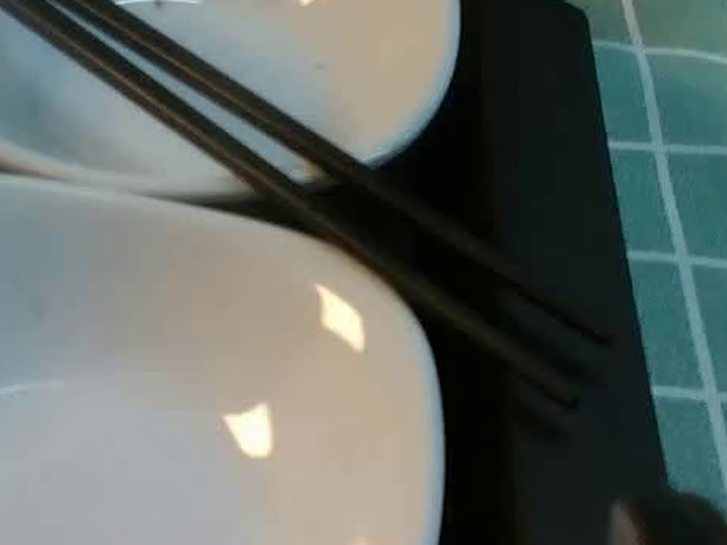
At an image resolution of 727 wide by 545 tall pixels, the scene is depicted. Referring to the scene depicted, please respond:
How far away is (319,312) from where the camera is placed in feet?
0.835

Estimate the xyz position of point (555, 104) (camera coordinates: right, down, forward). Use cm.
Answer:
(4.1, -3.6, 30.9)

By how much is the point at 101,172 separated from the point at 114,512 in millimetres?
65

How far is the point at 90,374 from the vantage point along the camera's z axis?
0.865 ft

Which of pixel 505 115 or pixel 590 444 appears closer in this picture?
pixel 590 444

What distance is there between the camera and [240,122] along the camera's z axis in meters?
0.289

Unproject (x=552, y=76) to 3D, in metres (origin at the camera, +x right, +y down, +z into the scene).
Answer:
(0.042, -0.043, 0.316)

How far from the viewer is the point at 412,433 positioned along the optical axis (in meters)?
0.236

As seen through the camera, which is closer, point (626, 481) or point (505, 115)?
point (626, 481)

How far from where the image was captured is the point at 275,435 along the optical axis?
0.840 feet

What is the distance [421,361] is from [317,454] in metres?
0.024

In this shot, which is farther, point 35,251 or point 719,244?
point 719,244

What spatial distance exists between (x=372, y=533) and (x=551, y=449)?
0.113 feet

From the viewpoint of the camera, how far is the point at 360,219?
0.279m

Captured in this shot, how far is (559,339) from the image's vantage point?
10.22 inches

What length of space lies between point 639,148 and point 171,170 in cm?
12.7

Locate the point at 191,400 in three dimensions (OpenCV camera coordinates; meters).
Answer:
(-0.032, 0.024, 0.262)

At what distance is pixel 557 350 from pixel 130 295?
0.078 meters

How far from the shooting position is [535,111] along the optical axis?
1.007ft

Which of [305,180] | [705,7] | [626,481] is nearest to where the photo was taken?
[626,481]

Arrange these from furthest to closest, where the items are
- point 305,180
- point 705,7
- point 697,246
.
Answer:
point 705,7
point 697,246
point 305,180

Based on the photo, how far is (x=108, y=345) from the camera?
10.36 inches

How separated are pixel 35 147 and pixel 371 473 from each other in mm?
101
